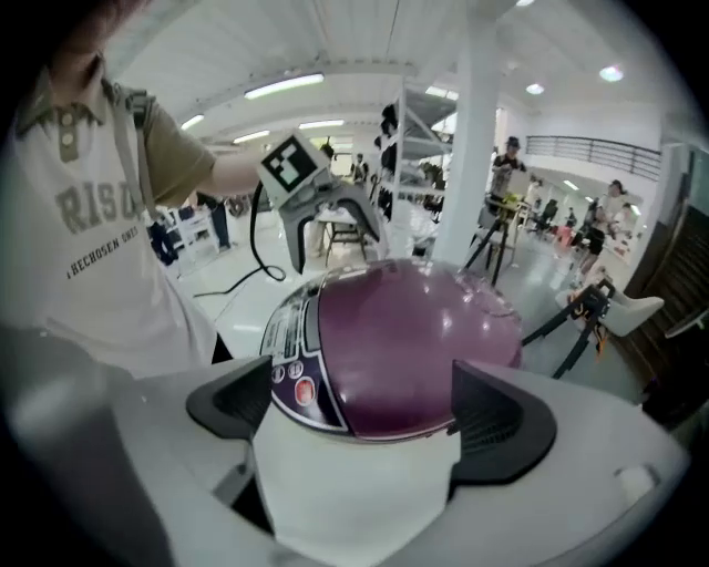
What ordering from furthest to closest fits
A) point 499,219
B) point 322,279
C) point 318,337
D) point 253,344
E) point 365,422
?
point 253,344 → point 499,219 → point 322,279 → point 318,337 → point 365,422

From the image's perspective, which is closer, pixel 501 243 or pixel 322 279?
pixel 322 279

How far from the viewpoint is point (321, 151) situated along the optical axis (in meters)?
0.176

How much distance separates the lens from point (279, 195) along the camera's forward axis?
0.602ft

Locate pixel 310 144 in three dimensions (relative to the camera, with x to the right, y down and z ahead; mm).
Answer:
(-59, -162, 164)

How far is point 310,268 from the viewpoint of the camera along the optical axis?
2.181m

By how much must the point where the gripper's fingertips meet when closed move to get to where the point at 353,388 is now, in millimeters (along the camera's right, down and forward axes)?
(2, 36, 15)

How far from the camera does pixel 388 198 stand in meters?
1.469

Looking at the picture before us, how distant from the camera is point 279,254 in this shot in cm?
259.7

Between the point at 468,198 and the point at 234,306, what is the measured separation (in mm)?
2458

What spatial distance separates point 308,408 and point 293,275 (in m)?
2.166

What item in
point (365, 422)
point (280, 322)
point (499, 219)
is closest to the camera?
point (365, 422)

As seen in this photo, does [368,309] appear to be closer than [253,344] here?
Yes

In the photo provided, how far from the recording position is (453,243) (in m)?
1.300

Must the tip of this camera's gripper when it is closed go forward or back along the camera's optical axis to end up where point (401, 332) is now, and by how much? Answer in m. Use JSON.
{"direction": "forward", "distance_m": 0.045}

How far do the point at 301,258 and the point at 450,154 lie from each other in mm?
1611

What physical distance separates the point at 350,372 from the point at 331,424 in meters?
0.045

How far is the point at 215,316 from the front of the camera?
4.726 ft

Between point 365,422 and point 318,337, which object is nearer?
point 365,422

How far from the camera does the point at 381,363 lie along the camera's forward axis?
0.133 meters

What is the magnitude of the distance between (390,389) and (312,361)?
74 mm

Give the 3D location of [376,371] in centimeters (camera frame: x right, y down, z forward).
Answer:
(1.4, 7.8, 12.8)

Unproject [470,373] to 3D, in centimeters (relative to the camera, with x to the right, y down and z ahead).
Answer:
(5.0, 4.3, 6.1)

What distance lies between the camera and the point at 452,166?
107.3cm

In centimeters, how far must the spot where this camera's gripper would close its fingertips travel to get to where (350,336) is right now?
4.9

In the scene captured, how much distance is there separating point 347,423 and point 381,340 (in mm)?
76

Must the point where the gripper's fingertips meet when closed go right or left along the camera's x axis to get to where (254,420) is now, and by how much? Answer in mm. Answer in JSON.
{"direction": "left", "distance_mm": 40}
